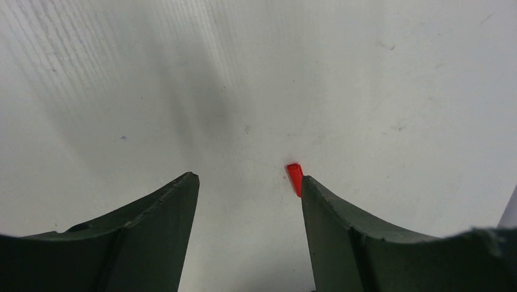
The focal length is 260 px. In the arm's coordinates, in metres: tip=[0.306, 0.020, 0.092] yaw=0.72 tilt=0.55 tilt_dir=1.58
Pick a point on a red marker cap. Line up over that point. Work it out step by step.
Red marker cap: at (295, 171)
Where the gripper would land: (214, 126)
Offset right in the picture: about 0.076 m
Offset up in the picture: about -0.057 m
Picture right, in the arm's axes = (cos(yaw), sin(yaw)) = (cos(0.72), sin(0.72)) = (0.752, 0.659)
Picture up, in the arm's axes = (-sin(yaw), cos(yaw)) = (-0.659, 0.752)
Move = offset right * picture right + offset up * picture up = 0.076 * (0.752, 0.659) + (-0.057) * (-0.659, 0.752) = (0.095, 0.007) m
Goal = tip + move = (0.306, 0.020) + (0.095, 0.007) = (0.401, 0.027) m
Distance to move = sqrt(0.095^2 + 0.007^2) = 0.095 m
Lined up to begin with (within 0.02 m)? 0.095 >= 0.02, so no
